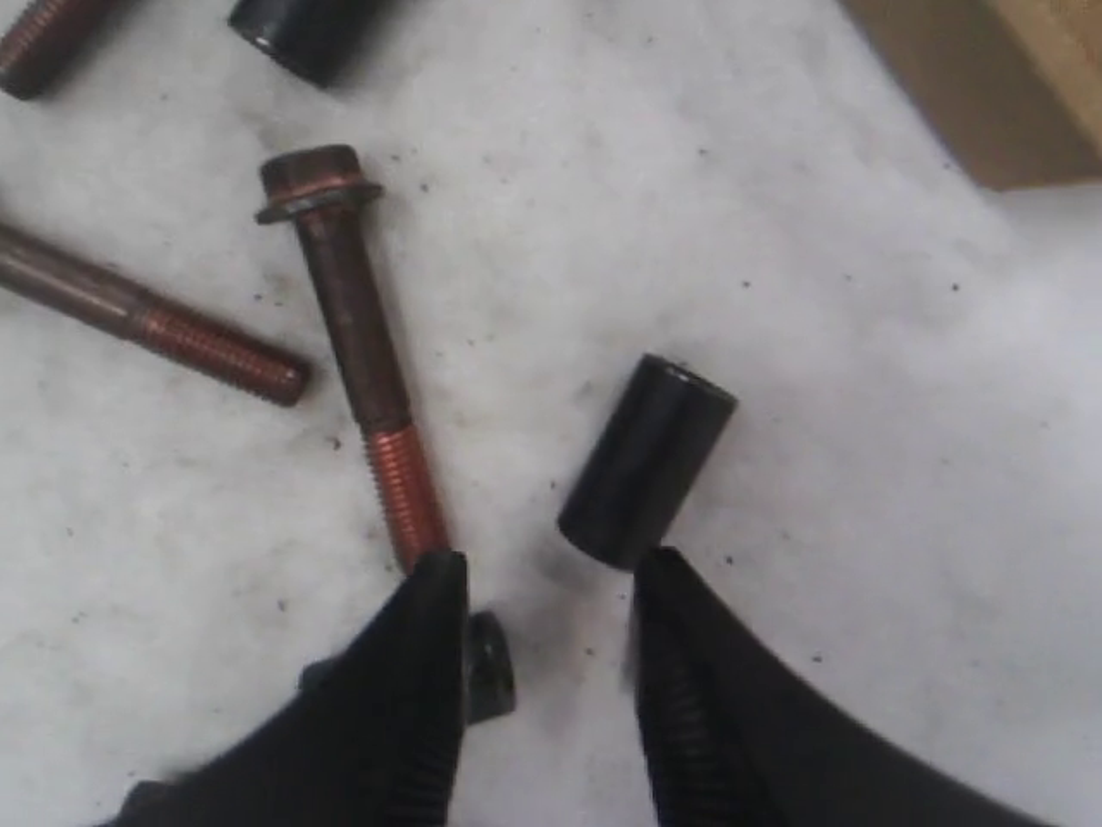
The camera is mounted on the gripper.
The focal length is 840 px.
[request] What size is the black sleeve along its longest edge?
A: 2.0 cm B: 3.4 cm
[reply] B
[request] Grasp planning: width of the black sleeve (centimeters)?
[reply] 1.7 cm.
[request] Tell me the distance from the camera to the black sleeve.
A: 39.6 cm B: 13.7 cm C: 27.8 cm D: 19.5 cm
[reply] B
